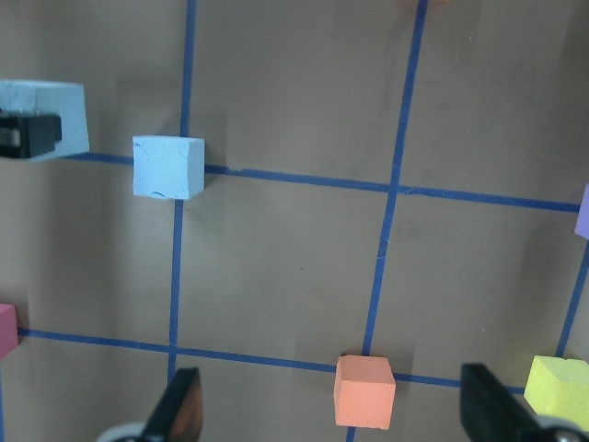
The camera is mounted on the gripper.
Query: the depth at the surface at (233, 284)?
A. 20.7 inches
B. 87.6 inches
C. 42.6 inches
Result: A
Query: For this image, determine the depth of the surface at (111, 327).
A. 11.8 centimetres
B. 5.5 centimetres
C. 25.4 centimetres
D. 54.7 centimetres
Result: D
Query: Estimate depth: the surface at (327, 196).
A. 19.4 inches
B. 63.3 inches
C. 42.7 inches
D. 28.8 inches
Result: A
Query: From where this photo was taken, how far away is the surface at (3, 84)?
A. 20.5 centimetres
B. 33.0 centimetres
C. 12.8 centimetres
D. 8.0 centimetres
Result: B
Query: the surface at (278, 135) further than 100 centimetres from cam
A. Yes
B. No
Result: B
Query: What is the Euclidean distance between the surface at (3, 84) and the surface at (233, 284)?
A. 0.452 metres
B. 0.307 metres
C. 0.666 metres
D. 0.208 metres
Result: B
